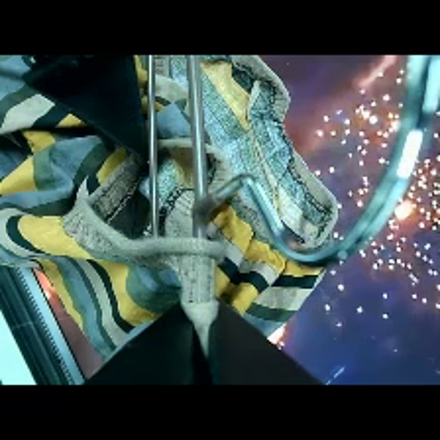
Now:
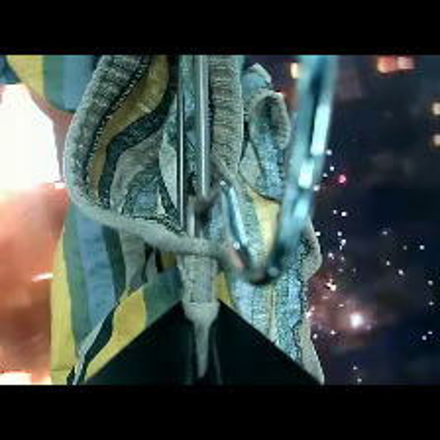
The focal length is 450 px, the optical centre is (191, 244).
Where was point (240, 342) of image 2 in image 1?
on the gripper
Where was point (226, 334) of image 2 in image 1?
on the gripper
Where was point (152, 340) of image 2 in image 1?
on the gripper
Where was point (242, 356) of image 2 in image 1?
on the gripper
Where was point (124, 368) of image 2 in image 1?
on the gripper
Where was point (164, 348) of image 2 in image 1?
on the gripper
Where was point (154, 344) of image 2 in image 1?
on the gripper
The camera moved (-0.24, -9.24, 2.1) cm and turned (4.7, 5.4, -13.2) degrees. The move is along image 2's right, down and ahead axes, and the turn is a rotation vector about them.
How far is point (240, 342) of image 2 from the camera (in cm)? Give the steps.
Match in image 1: it moves with the camera, so can't triangulate
Depth by eye: about 14.9 cm
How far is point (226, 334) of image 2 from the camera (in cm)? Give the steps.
Match in image 1: it moves with the camera, so can't triangulate
Depth by eye: about 15.8 cm
